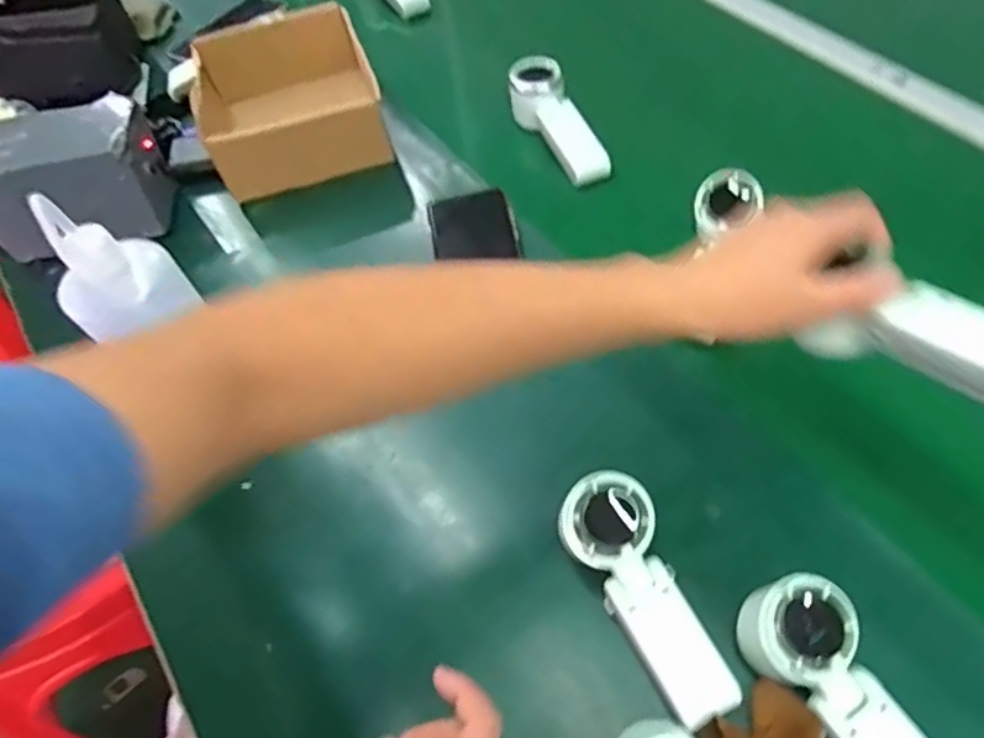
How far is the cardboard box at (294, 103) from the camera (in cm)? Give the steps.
Edge pixels: (196, 128), (376, 78)
Actual size ≈ 20.2 cm
Apparent size = √((376 - 196)² + (128 - 78)²) = 187 px
Focal length ≈ 690 px
Depth = focal length · actual size / apparent size = 690 · 20.2 / 187 = 74.5 cm
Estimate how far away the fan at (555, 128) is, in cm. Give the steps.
Edge pixels: (517, 59), (587, 186)
Actual size ≈ 15.3 cm
Apparent size = √((587 - 517)² + (186 - 59)²) = 145 px
Depth = focal length · actual size / apparent size = 690 · 15.3 / 145 = 72.8 cm
